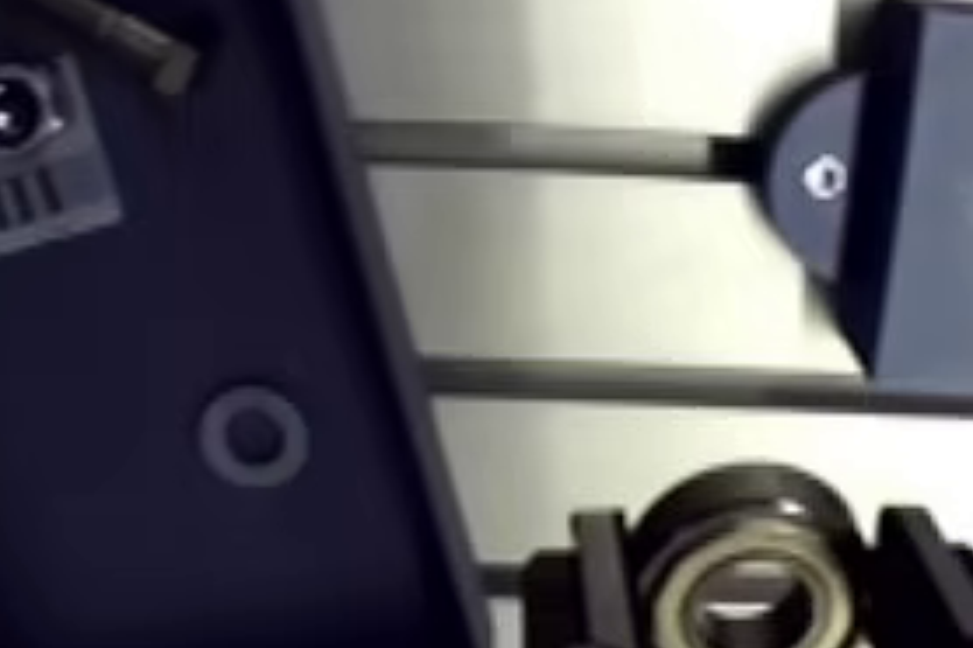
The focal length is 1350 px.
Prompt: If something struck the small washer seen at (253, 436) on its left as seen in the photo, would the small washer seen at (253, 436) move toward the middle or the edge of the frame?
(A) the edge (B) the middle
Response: (B) the middle

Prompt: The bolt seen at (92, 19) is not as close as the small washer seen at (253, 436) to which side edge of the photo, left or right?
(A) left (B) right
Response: (B) right

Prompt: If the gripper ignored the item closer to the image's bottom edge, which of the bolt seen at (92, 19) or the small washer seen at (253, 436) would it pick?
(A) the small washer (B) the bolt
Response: (B) the bolt

